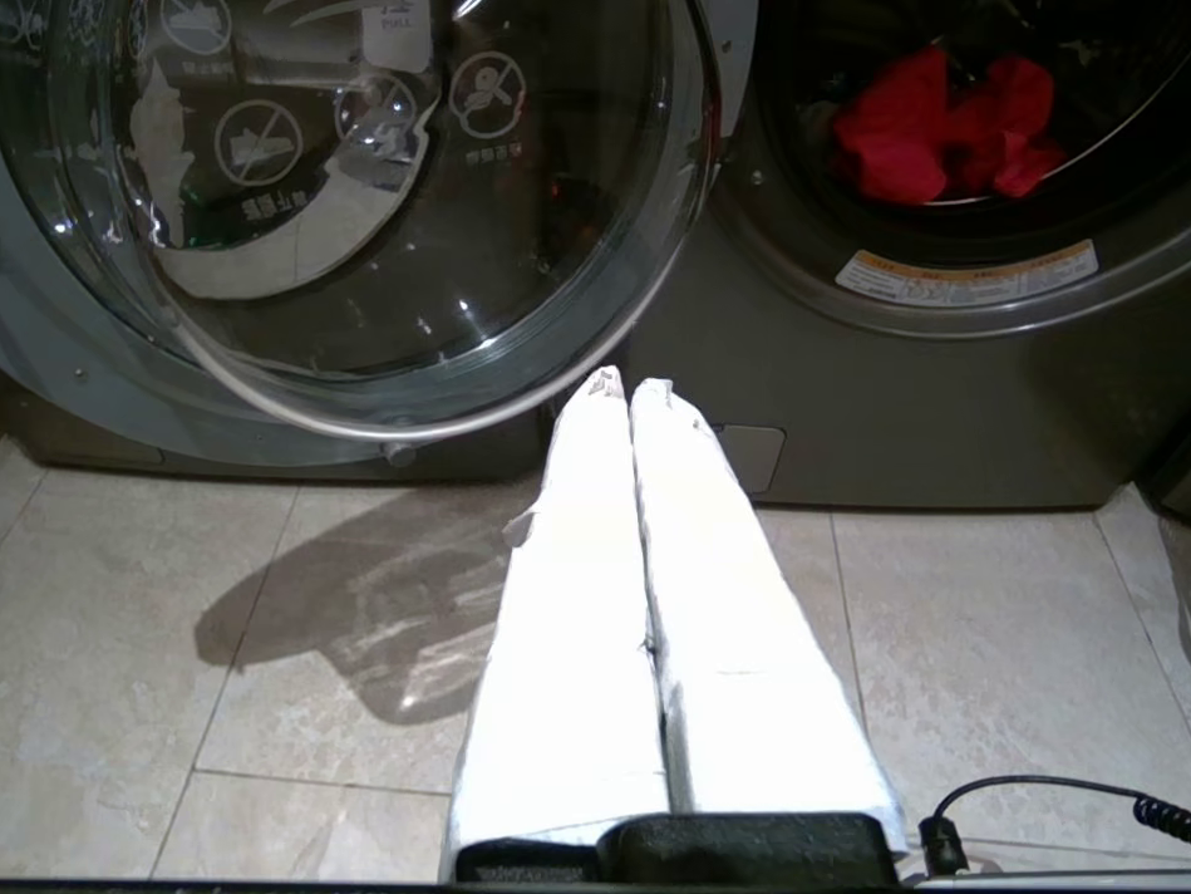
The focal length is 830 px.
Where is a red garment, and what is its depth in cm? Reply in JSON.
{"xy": [929, 146], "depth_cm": 81.8}
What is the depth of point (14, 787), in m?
0.837
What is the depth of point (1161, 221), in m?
0.754
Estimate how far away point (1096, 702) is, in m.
0.872
